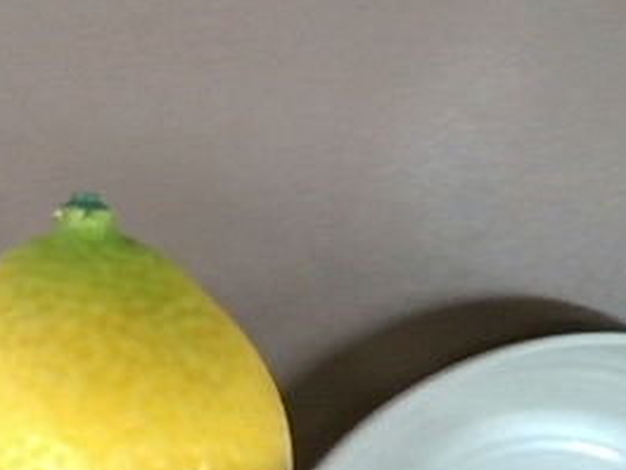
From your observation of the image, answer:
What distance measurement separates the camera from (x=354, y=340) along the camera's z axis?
274mm

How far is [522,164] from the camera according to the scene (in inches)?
11.02

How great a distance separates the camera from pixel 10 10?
0.757 feet

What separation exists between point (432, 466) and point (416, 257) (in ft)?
0.196

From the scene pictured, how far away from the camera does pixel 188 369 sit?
133 millimetres

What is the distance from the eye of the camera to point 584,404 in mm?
285

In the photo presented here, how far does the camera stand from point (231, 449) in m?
0.131

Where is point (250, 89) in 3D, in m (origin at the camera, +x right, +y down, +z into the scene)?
(-0.018, -0.040, 0.253)

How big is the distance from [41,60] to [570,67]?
0.497 feet

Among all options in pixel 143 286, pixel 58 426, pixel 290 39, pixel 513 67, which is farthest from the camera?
pixel 513 67

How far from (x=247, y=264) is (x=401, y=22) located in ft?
0.263

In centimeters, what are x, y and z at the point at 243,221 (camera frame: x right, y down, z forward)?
(-2.0, -0.4, 25.9)

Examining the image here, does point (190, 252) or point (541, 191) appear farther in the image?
point (541, 191)

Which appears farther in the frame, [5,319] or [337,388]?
[337,388]

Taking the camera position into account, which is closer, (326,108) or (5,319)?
(5,319)

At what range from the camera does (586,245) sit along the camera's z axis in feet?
0.952

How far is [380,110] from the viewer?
0.265 metres

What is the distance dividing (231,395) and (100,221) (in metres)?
0.038

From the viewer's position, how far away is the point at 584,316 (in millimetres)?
294

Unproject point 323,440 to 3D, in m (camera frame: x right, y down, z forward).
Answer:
(0.002, 0.060, 0.276)

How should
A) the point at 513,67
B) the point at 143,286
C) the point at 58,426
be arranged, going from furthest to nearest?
the point at 513,67 > the point at 143,286 > the point at 58,426

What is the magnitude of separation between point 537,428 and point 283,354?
0.253ft

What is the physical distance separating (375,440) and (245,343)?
12.2cm
